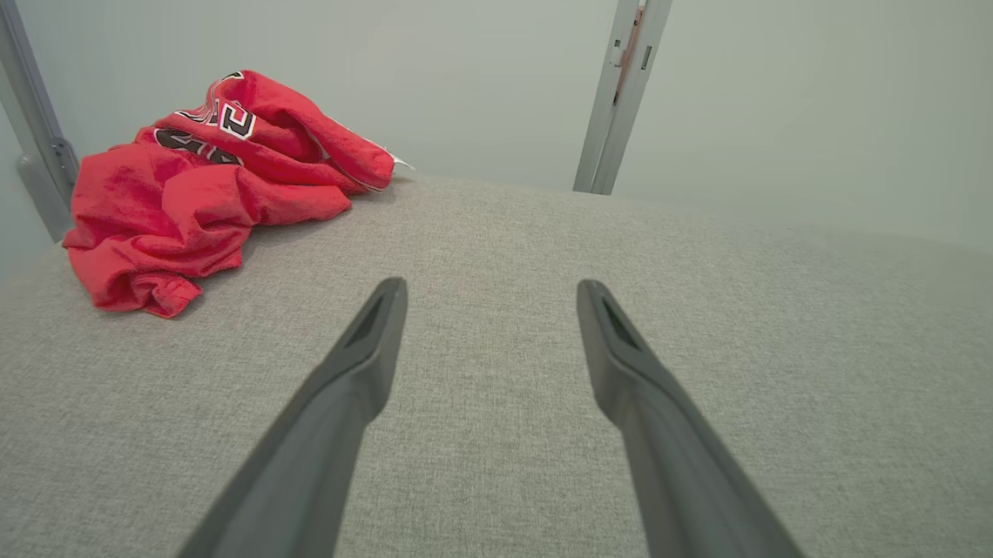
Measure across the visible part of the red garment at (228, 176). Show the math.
Actual size: about 20.1 cm
Opposite edges: (74, 270), (326, 117)
Size in pixels = sqrt((326 - 74)^2 + (270 - 117)^2) = 295 px
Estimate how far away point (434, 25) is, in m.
0.655
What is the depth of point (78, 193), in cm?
25.2
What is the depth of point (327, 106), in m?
0.730
